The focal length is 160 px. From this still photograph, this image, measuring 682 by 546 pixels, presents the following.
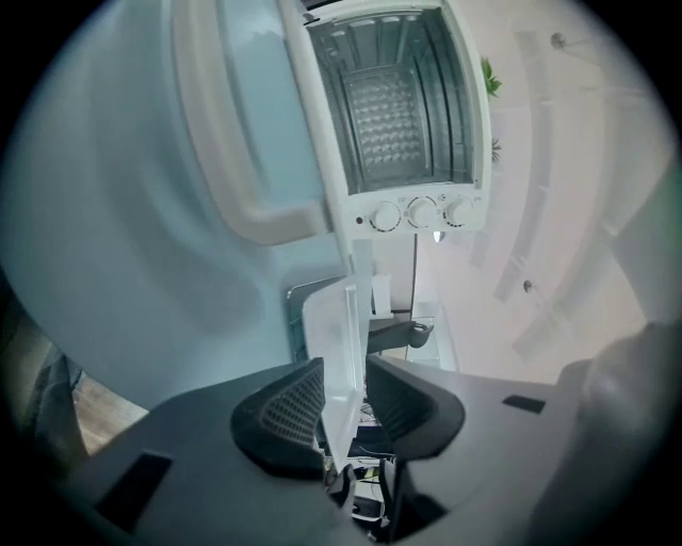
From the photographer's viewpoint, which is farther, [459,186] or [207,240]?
[459,186]

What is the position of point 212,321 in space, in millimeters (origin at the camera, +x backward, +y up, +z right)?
(-74, -24, -72)

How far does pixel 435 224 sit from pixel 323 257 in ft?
0.64

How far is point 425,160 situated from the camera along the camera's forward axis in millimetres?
359

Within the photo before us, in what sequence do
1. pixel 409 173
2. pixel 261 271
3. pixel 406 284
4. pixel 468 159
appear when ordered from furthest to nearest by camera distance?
1. pixel 406 284
2. pixel 409 173
3. pixel 468 159
4. pixel 261 271

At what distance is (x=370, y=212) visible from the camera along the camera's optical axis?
0.26 metres

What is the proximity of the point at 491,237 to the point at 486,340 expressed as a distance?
235.3 cm

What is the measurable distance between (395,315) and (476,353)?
2.89 meters

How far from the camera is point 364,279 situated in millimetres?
618

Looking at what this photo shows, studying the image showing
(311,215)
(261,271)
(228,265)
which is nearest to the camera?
(311,215)

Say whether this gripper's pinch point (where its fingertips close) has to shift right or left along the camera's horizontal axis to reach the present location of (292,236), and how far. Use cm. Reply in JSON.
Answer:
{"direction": "left", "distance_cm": 3.0}

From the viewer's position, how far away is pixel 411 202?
23.1 centimetres

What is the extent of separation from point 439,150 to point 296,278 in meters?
0.44

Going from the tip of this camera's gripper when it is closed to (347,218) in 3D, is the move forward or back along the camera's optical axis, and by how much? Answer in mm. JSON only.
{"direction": "forward", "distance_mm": 160}

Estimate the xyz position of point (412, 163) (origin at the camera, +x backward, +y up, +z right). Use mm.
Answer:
(-374, 320, 194)

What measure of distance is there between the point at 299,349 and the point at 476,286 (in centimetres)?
479.0

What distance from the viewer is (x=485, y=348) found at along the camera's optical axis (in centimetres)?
248.6

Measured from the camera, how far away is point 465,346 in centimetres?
271.0

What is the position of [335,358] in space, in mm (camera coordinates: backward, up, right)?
(-255, -136, -14)

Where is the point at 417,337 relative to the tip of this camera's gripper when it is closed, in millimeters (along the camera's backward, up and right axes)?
(-998, -393, 547)

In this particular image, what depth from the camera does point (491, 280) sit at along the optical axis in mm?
3153

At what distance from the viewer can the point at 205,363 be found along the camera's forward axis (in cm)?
6.5

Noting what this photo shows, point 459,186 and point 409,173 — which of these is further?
point 409,173

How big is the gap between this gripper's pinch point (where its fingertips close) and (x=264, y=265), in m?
0.09

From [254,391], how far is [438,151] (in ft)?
1.68

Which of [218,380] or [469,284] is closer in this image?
[218,380]

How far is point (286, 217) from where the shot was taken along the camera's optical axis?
61 millimetres
